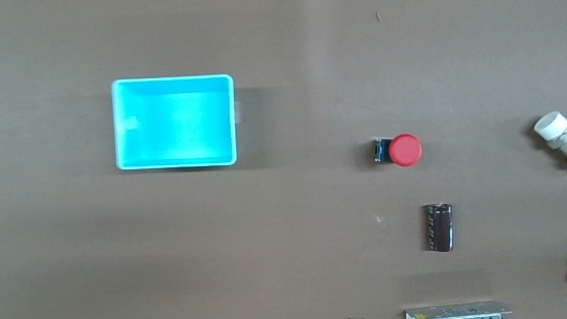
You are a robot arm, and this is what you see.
the red cap seen at (405, 151) breadth - 39 mm
the red cap seen at (405, 151) camera depth - 477 mm
lens-to-cyan-blue plastic tub seen at (175, 120) distance - 556 mm
